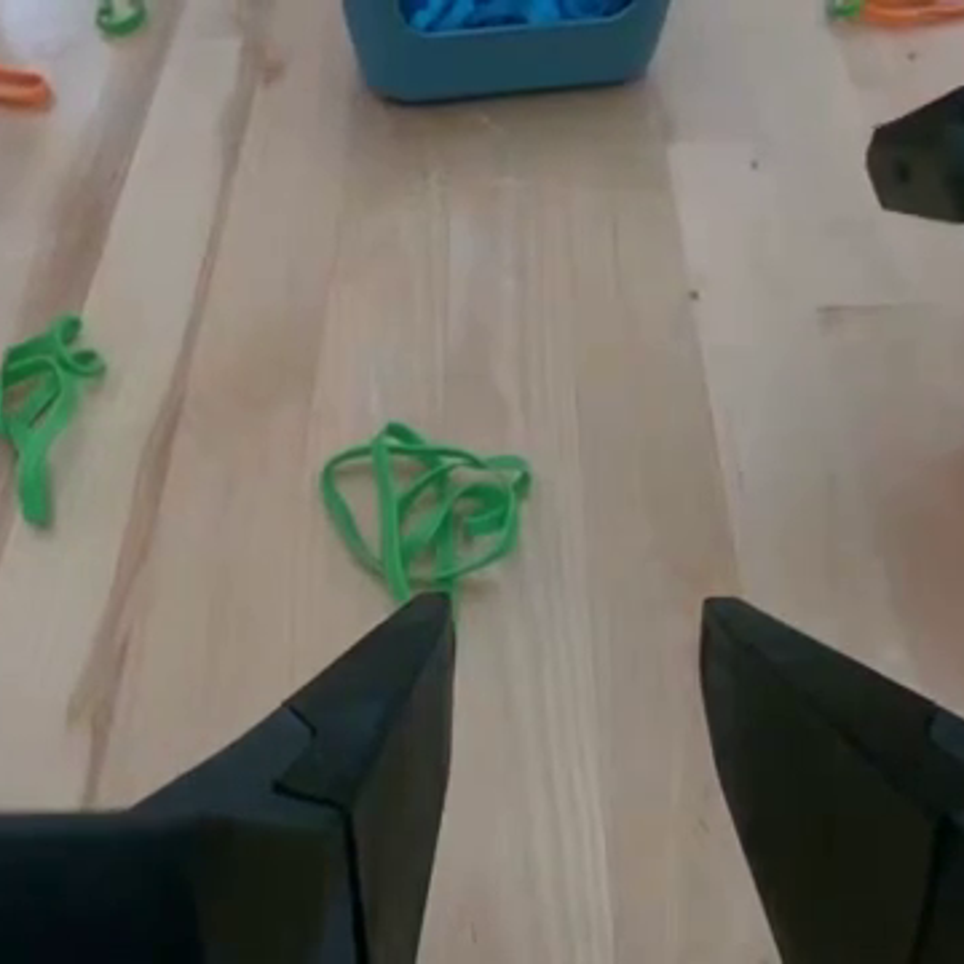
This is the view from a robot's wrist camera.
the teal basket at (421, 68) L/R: Left.
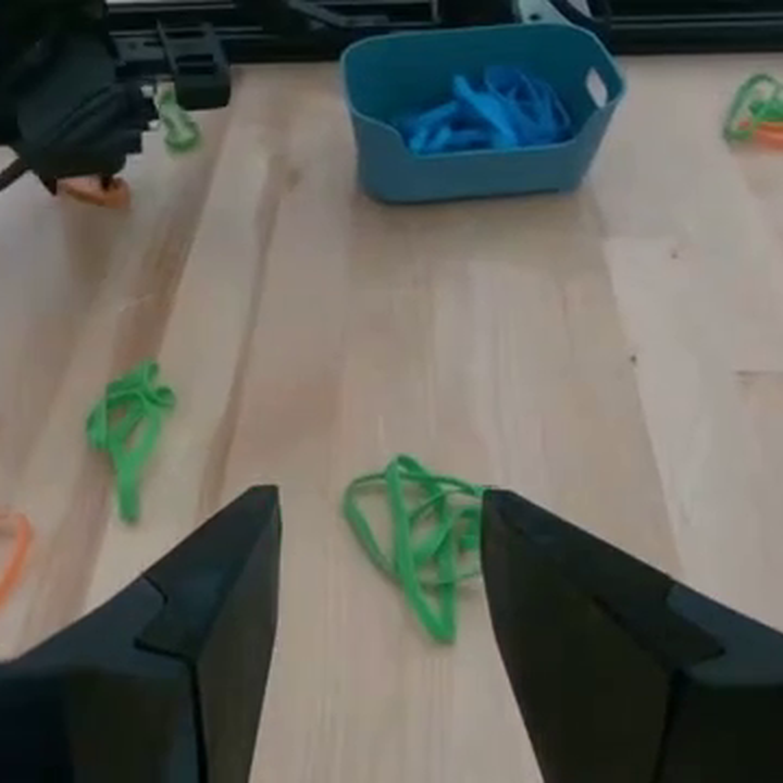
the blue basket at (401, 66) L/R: Right.
